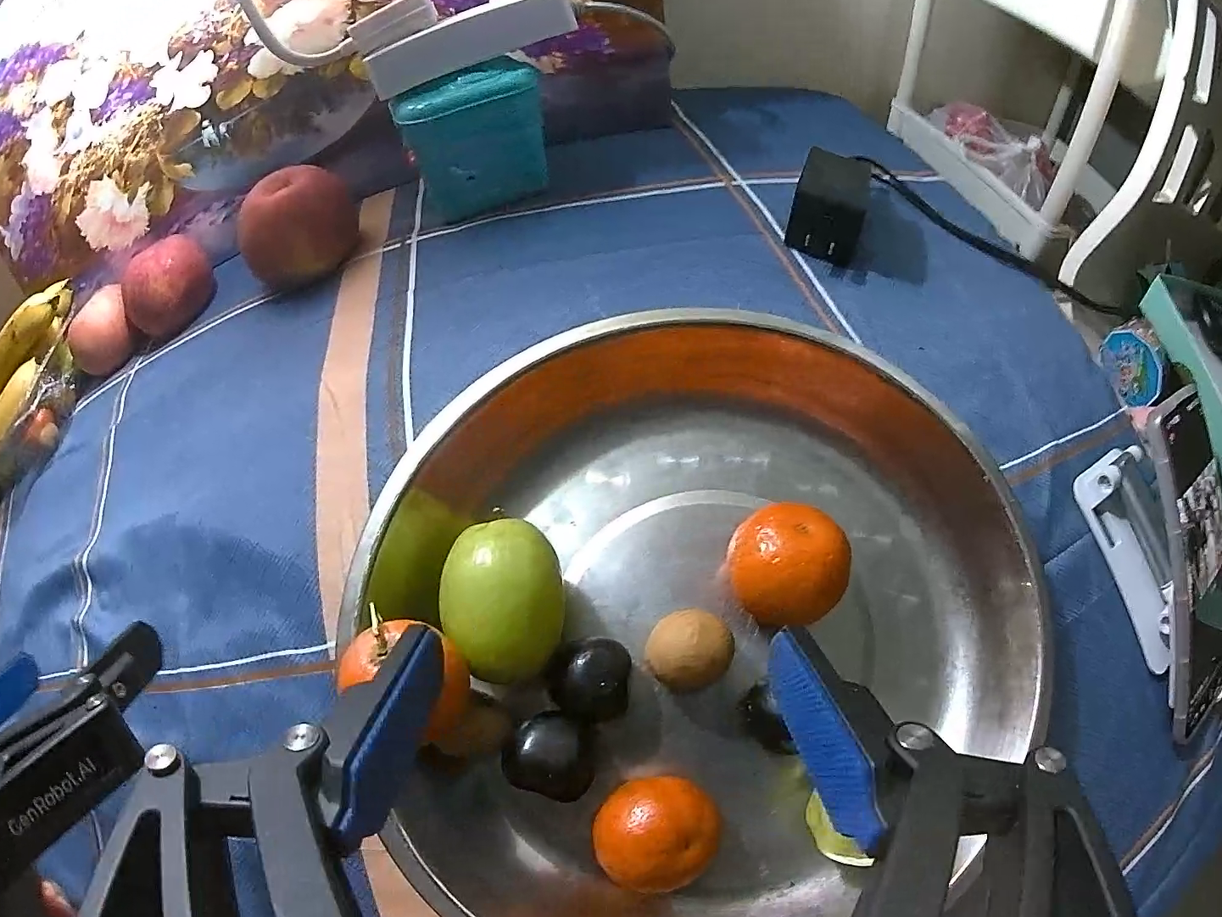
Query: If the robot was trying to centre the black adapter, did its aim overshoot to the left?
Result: Yes.
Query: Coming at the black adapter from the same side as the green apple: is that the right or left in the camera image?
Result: Left.
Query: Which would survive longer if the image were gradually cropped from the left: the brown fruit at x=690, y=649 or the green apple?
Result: The brown fruit.
